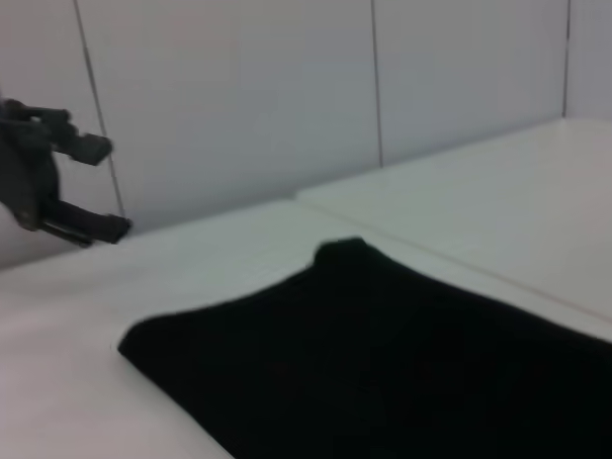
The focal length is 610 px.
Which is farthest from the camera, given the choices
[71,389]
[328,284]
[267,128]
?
[267,128]

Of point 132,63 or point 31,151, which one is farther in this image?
point 132,63

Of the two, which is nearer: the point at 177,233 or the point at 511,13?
the point at 177,233

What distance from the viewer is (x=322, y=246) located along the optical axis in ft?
2.128

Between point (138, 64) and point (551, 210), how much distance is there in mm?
515

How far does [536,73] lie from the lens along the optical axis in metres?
1.064

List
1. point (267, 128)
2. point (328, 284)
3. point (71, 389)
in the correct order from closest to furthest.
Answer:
point (71, 389)
point (328, 284)
point (267, 128)

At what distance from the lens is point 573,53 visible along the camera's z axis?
107.5cm

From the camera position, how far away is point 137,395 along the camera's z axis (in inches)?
16.54

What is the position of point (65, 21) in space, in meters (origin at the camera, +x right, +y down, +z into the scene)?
(-0.273, -0.236, 0.704)

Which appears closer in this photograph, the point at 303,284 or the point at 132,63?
the point at 303,284

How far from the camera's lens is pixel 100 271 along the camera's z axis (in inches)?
25.79

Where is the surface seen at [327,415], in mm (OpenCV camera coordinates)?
(13, 113, 374)

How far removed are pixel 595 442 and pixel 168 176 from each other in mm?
612

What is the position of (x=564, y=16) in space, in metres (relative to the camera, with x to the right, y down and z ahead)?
(0.445, -0.366, 1.058)

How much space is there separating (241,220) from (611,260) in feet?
1.391

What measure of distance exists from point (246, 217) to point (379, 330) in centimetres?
35.6

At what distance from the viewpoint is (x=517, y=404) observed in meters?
0.365

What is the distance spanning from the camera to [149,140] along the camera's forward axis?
2.566 ft

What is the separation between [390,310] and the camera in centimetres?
49.5

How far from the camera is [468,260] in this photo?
1.896 ft

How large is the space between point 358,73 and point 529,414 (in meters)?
0.638

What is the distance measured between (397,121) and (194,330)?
0.576 meters
